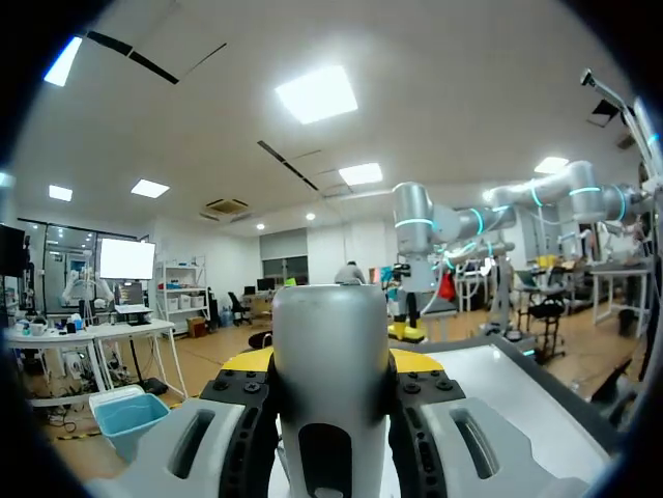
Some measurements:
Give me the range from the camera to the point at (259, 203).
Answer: Roughly 399.5 cm
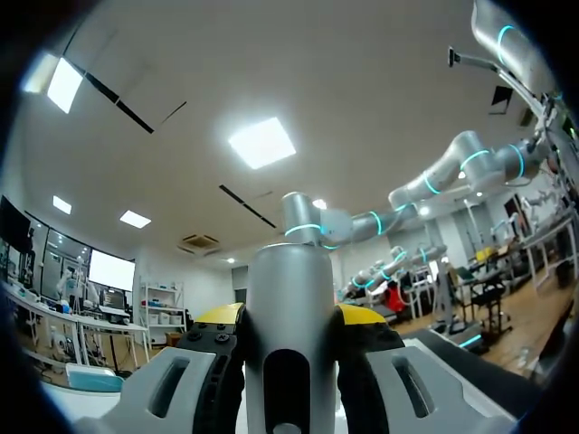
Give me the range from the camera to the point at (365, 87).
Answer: Roughly 145.0 cm
